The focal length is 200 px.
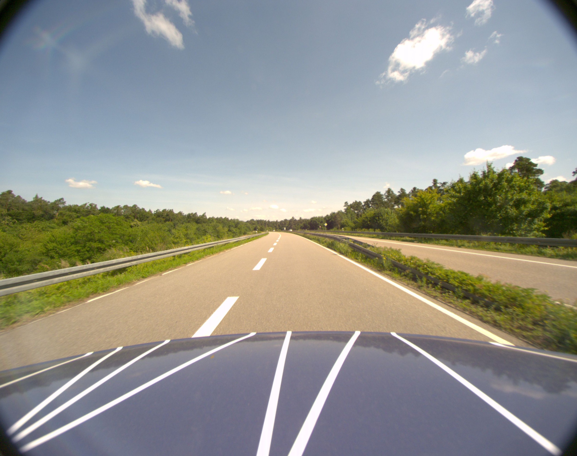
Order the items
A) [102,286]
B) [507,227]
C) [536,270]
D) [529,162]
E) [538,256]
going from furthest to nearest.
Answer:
[529,162]
[507,227]
[538,256]
[536,270]
[102,286]

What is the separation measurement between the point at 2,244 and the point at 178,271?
48831 mm

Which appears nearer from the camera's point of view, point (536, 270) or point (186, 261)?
point (536, 270)

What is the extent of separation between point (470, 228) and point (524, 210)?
3.42 meters

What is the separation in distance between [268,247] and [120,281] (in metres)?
12.0

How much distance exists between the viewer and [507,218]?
13.5 metres

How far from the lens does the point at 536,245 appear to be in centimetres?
881

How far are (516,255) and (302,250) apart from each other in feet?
35.8

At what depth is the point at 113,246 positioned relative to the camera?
36.3 metres

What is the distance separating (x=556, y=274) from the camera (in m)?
6.00

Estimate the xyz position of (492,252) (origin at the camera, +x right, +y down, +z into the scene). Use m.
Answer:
(10.24, 1.11, 10.24)

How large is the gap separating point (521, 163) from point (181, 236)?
289ft

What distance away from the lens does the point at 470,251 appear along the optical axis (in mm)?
11267

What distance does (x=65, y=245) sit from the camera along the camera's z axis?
32.7 metres

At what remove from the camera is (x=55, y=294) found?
4977mm

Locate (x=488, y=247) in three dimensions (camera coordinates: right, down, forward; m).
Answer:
(11.08, 0.95, 11.30)

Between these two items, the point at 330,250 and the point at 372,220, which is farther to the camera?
the point at 372,220

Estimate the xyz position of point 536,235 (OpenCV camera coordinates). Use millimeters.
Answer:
(17136, 354, 14044)

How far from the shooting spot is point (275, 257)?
39.2ft

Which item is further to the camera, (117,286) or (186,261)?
(186,261)

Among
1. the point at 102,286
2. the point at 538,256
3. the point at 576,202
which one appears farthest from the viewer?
the point at 576,202

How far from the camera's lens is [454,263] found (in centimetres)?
810

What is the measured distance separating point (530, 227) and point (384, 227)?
48106 mm
